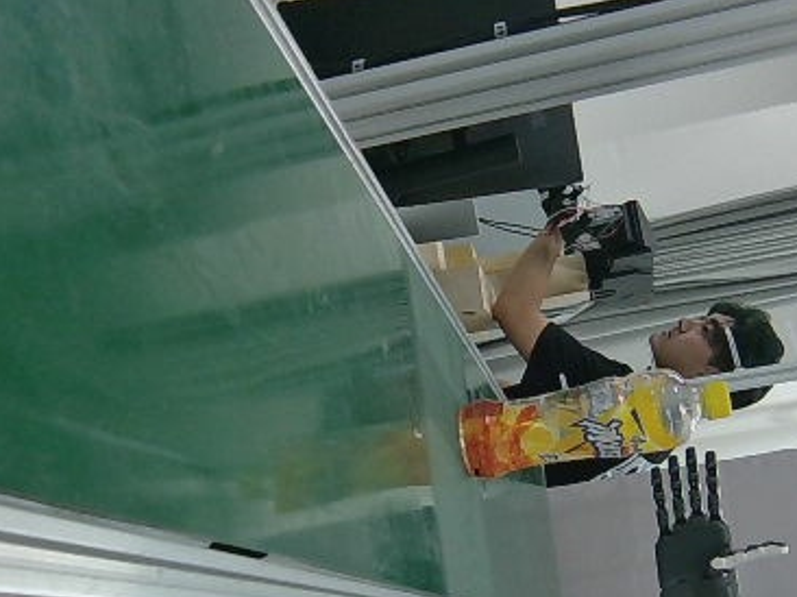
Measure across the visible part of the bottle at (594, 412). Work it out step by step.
True size: about 6.7 cm
Endpoints: (590, 381), (601, 456)
Apparent size = sqrt((601 - 590)^2 + (456 - 381)^2) = 76 px
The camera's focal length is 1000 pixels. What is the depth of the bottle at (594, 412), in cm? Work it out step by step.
Distance = focal length * true size / apparent size = 1000 * 6.7 / 76 = 88.2 cm
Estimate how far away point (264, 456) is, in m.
0.356
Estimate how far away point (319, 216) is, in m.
0.484
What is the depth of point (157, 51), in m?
0.314
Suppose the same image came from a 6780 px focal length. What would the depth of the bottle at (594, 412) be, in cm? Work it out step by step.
Distance = focal length * true size / apparent size = 6780 * 6.7 / 76 = 597.7 cm
